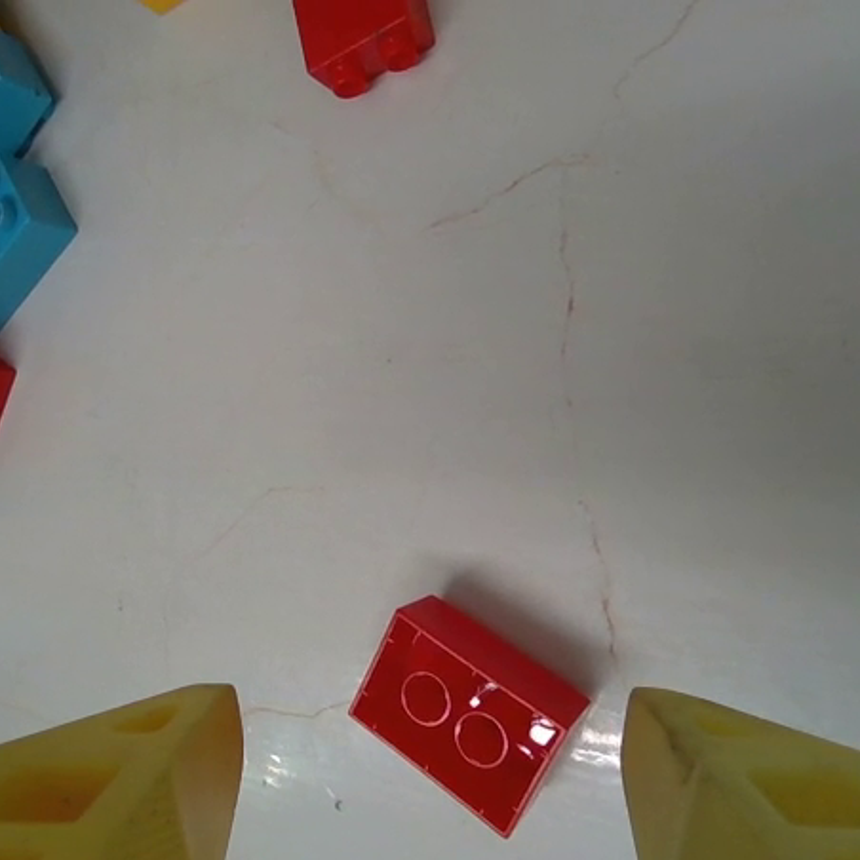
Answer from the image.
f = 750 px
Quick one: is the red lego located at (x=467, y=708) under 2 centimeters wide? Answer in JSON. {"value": false}
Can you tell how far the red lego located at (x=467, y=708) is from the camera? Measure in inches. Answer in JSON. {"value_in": 6.8}
